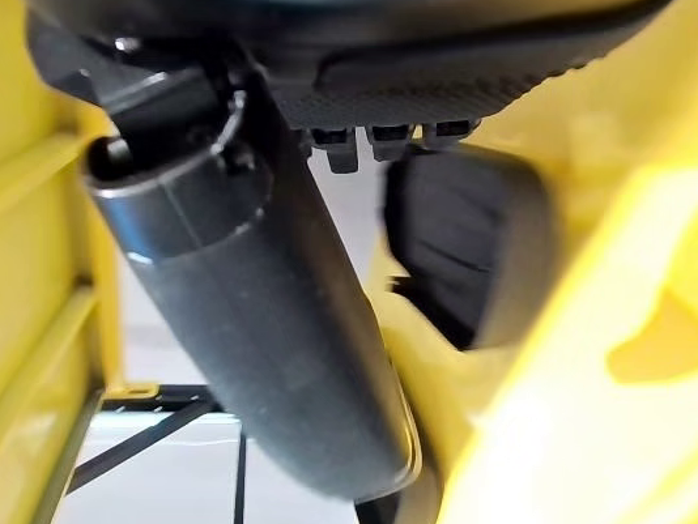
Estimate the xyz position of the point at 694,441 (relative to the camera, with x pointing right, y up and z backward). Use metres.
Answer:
(0.123, -0.064, -0.137)

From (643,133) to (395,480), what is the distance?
170mm

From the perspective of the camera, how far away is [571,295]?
7.62 inches

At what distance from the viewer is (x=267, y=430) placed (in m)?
0.07

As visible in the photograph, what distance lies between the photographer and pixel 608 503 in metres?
0.17

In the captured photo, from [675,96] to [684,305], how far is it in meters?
0.08

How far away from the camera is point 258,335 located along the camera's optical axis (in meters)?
0.06

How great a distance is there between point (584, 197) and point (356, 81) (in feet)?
0.57

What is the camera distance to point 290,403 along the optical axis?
71mm

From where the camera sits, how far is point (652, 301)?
0.16 meters

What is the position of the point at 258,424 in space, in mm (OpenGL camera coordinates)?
(-17, -30, -73)

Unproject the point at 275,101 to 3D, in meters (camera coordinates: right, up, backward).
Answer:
(-0.011, 0.025, -0.062)

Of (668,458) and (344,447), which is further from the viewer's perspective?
(668,458)

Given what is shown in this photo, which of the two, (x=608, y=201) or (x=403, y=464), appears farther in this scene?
(x=608, y=201)

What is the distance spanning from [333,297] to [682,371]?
0.15 meters

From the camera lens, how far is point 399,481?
0.320ft

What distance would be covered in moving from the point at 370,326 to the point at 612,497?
16.2 cm

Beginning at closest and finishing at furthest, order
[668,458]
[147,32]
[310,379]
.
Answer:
[147,32] < [310,379] < [668,458]

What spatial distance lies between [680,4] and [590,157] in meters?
0.06

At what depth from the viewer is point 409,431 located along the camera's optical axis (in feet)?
0.34

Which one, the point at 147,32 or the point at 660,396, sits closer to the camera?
the point at 147,32

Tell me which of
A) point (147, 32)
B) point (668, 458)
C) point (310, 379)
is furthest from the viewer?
point (668, 458)

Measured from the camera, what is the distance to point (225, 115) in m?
0.06
